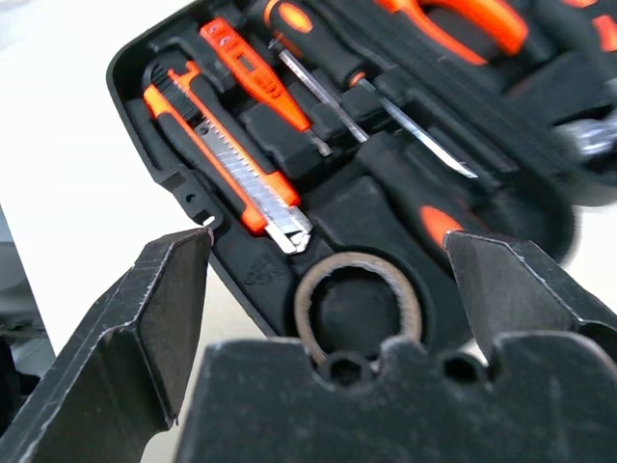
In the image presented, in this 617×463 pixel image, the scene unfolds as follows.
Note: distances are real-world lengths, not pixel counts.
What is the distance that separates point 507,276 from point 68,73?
0.306m

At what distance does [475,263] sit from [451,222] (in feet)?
0.272

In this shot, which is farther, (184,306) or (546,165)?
(546,165)

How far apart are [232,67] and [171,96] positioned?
0.040 meters

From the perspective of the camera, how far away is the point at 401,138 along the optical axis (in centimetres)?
19.5

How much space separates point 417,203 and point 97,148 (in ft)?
0.643

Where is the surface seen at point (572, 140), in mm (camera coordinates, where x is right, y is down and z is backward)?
(126, -42, -182)

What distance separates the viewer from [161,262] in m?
0.071

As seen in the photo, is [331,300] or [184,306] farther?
[331,300]

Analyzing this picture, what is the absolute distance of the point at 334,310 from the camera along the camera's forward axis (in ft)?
0.541

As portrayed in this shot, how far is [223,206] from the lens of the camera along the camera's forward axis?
0.188 m

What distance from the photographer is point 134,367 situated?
0.199ft

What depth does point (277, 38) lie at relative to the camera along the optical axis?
23.4cm

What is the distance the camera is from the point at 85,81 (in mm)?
264

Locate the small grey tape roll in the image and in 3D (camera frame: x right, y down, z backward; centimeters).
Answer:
(359, 306), at (2.3, 3.3, -16.5)

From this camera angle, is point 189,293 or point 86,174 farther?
point 86,174

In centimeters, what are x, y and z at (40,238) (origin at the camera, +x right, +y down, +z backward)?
(-15.1, 0.6, -21.7)

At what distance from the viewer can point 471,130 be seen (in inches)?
7.35

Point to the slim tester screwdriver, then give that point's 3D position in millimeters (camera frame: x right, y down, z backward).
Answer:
(240, 59), at (-38, -99, -225)
